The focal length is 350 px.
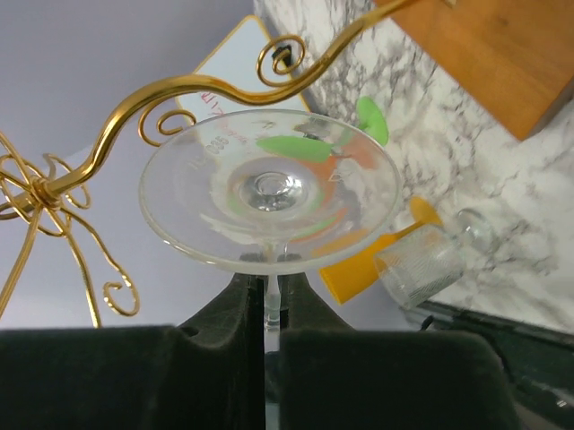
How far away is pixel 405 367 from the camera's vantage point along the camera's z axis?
0.030m

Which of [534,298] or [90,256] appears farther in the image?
[90,256]

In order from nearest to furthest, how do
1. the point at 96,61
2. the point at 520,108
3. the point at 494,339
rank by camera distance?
the point at 520,108, the point at 494,339, the point at 96,61

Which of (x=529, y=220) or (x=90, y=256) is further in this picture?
(x=90, y=256)

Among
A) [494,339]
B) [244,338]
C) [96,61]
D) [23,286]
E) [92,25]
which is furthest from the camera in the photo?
[23,286]

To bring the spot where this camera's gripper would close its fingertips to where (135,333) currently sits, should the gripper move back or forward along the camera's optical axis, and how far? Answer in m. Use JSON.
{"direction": "back", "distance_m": 0.116}

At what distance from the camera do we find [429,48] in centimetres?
28.0

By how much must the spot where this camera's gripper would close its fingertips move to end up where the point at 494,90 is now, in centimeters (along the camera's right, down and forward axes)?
(14.7, -10.7, 9.1)

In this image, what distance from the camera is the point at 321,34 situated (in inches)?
19.91

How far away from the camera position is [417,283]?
1.158ft

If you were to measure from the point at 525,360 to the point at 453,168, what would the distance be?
0.263 metres

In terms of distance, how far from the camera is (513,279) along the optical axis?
0.370 m

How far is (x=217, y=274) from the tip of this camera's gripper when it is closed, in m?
0.763

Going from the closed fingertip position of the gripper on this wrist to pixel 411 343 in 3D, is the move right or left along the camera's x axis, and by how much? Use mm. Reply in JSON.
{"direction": "right", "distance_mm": 17}

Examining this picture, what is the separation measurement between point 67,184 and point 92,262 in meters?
0.755

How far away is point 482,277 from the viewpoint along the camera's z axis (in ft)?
1.400

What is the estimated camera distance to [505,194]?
1.035 ft

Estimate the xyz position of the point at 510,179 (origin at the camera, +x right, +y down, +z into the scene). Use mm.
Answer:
(190, -33, 299)

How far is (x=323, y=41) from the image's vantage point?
1.678 ft

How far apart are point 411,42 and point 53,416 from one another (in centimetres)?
37.9

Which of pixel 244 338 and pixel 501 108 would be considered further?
pixel 501 108

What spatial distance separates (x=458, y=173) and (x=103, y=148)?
0.328m

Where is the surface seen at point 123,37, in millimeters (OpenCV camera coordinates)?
(-319, -347, 667)

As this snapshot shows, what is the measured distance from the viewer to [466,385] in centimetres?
2.9

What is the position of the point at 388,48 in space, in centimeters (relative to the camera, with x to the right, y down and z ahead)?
(10.5, -17.9, 36.9)

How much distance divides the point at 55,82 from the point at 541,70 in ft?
2.591

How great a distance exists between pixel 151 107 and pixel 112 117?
0.070 feet
